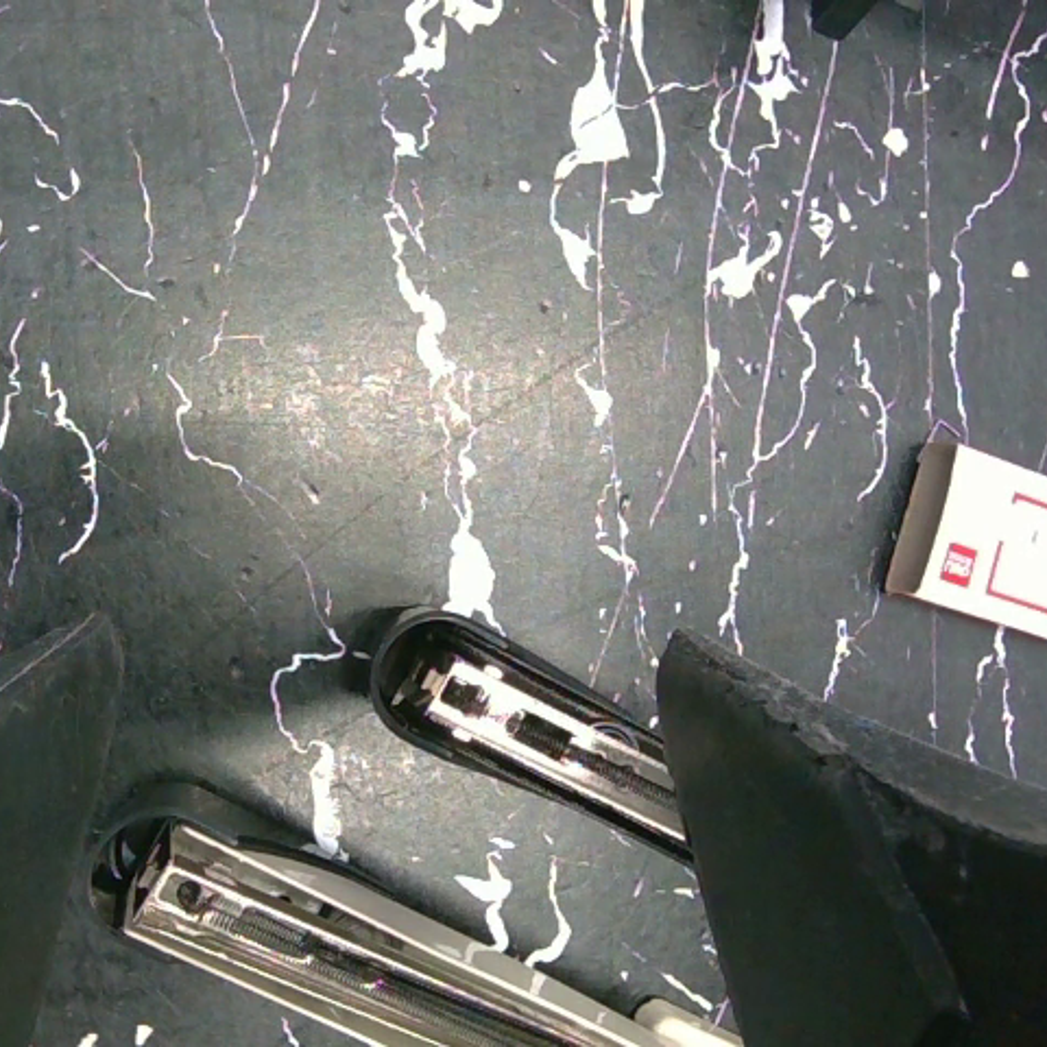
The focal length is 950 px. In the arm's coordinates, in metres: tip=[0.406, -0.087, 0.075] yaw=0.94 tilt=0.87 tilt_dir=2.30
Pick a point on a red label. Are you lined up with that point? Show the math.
Red label: at (960, 557)
Going straight down, the gripper lands at: (319, 604)
Error right in the image ≈ 0.156 m
Error up in the image ≈ 0.010 m
Image right, in the arm's axes = (cos(yaw), sin(yaw)) = (cos(0.94), sin(0.94)) = (0.590, 0.808)
Image up, in the arm's axes = (-sin(yaw), cos(yaw)) = (-0.808, 0.590)
Move = error right × image right + error up × image up = 0.156 × (0.590, 0.808) + 0.010 × (-0.808, 0.590) = (0.084, 0.132) m
Target = tip + move = (0.406, -0.087) + (0.084, 0.132) = (0.490, 0.045) m
Length of the move = √(0.084² + 0.132²) = 0.156 m
Lined up (within 0.02 m)? 0.156 ≥ 0.02, so no
